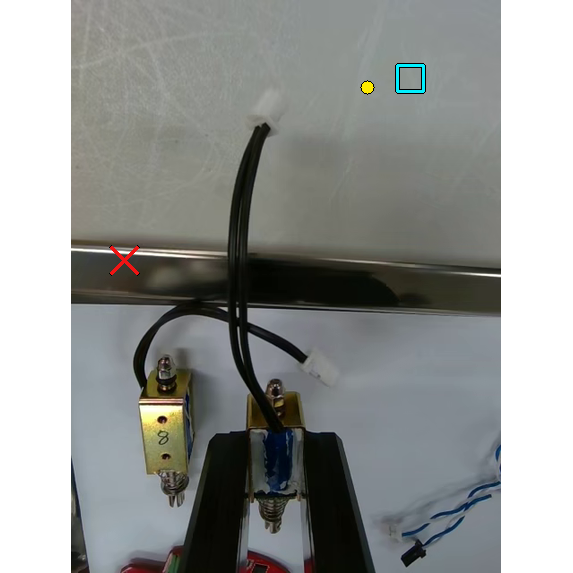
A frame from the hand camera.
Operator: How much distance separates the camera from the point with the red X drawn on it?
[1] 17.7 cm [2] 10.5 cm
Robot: [2]
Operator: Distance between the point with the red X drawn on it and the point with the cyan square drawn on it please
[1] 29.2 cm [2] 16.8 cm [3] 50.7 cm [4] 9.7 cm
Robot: [4]
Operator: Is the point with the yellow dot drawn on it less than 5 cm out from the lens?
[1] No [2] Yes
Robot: [1]
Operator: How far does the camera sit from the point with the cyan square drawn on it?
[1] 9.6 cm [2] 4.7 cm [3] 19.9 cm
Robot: [1]
